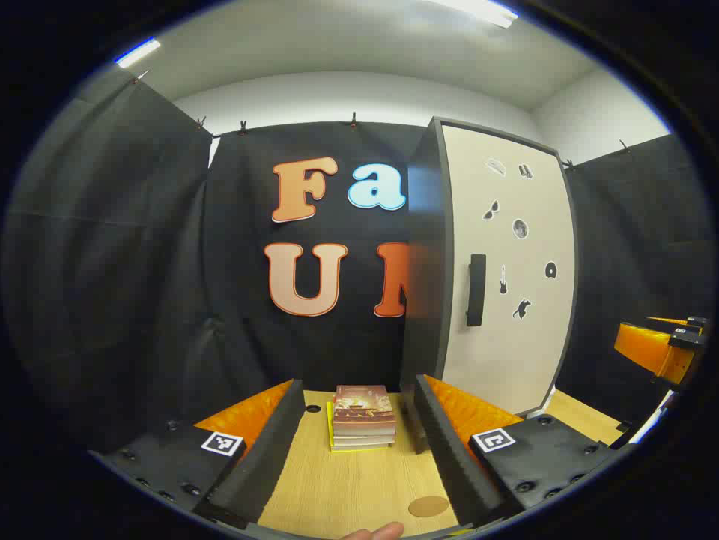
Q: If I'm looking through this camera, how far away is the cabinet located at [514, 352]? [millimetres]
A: roughly 413 mm
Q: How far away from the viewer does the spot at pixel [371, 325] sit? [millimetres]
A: roughly 897 mm
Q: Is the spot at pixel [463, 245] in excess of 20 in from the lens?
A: no
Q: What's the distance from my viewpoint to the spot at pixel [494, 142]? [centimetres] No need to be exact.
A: roughly 41 cm
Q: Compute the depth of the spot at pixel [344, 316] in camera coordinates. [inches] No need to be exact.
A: roughly 36 in
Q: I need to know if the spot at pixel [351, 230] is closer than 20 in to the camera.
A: no
